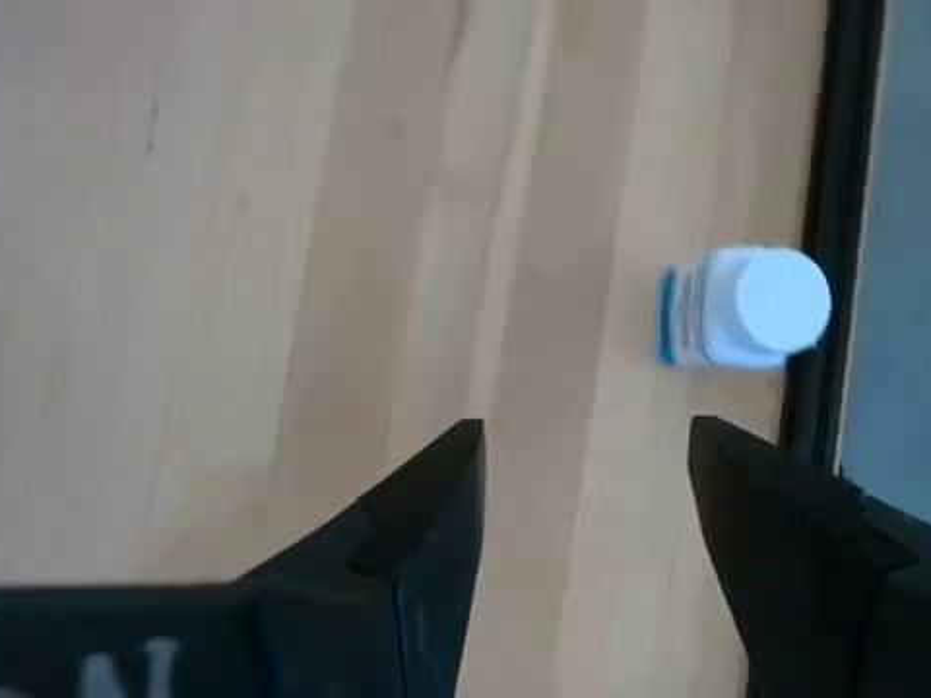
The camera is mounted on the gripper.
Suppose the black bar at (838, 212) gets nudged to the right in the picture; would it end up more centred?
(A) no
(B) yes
A
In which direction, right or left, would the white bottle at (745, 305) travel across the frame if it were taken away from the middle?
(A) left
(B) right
B
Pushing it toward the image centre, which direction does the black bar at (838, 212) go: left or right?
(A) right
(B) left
B
